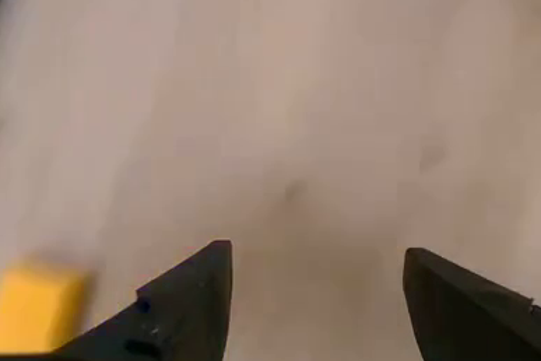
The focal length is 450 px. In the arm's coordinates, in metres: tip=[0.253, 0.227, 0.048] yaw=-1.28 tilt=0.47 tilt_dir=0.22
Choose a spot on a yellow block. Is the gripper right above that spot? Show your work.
Yellow block: at (38, 301)
Spot straight below the gripper: (312, 259)
Gap right in the image ~ -0.092 m
Gap up in the image ~ -0.014 m
Image right, in the arm's axes = (cos(yaw), sin(yaw)) = (cos(-1.28), sin(-1.28)) = (0.287, -0.958)
Image up, in the arm's axes = (-sin(yaw), cos(yaw)) = (0.958, 0.287)
Move = gap right * image right + gap up * image up = -0.092 * (0.287, -0.958) + (-0.014) * (0.958, 0.287) = (-0.040, 0.084) m
Target = tip + move = (0.253, 0.227) + (-0.040, 0.084) = (0.213, 0.311) m
Length of the move = sqrt((-0.040)**2 + 0.084**2) = 0.093 m
Lined up (within 0.02 m)? 0.093 >= 0.02, so no
